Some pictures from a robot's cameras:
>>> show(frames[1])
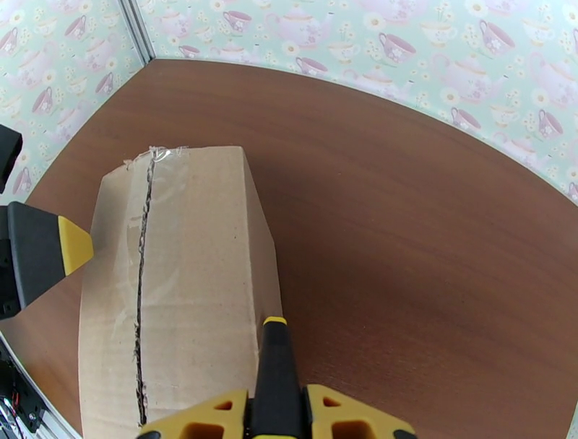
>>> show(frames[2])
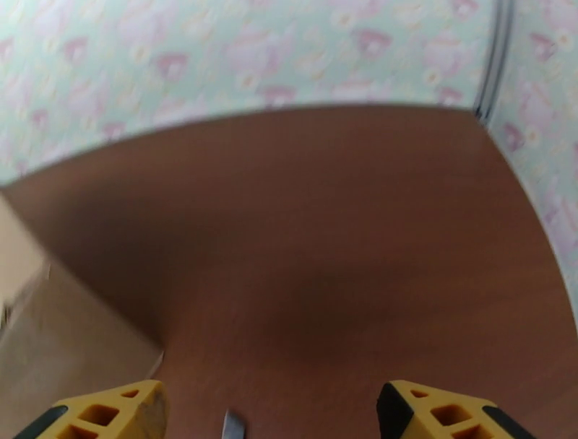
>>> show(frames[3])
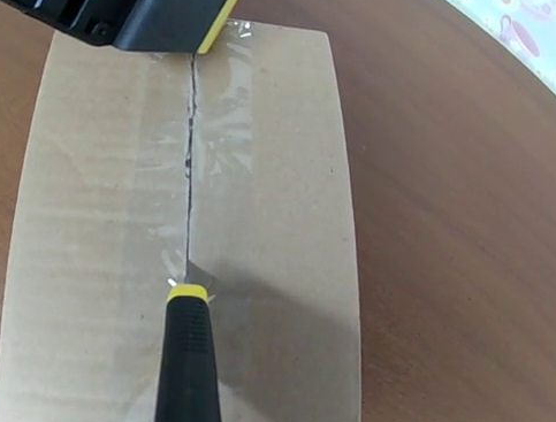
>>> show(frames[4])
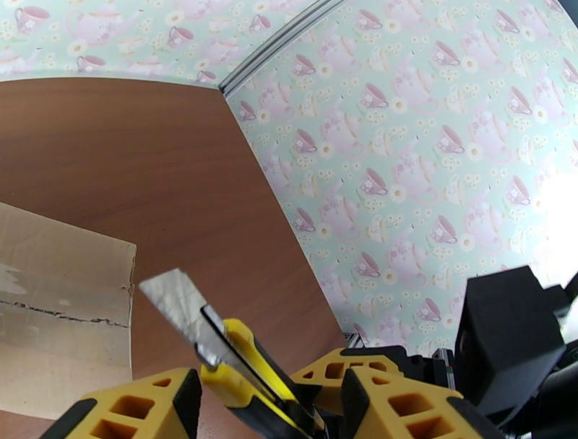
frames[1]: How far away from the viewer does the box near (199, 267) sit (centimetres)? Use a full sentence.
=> Looking through the camera, the box near (199, 267) is about 18 cm away.
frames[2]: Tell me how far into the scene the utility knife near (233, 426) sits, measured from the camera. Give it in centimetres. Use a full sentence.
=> The utility knife near (233, 426) has a depth from the camera of 21 cm.
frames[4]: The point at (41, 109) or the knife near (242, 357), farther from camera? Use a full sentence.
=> Of the pair the point at (41, 109) and the knife near (242, 357), the one farther out is the point at (41, 109).
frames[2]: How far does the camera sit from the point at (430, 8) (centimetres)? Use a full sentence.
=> The point at (430, 8) has a depth from the camera of 31 cm.
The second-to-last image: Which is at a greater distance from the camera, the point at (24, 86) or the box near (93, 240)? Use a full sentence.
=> Comparing how far the point at (24, 86) and the box near (93, 240) are from the camera, the farther is the point at (24, 86).
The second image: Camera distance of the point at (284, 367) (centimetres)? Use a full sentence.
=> Along the camera's viewing axis, the point at (284, 367) is 24 cm out.
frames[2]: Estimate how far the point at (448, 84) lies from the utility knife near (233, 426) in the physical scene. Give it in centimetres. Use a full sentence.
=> The straight-line distance between the utility knife near (233, 426) and the point at (448, 84) is 60 cm.
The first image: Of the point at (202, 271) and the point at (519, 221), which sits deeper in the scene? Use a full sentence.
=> Seen from the camera, of the point at (202, 271) and the point at (519, 221) the further one is the point at (519, 221).
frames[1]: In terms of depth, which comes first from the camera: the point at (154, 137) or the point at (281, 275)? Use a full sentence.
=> Measured from the camera, the closer of the point at (154, 137) and the point at (281, 275) is the point at (281, 275).
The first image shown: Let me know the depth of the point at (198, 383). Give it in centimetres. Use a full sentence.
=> The point at (198, 383) has a depth from the camera of 15 cm.
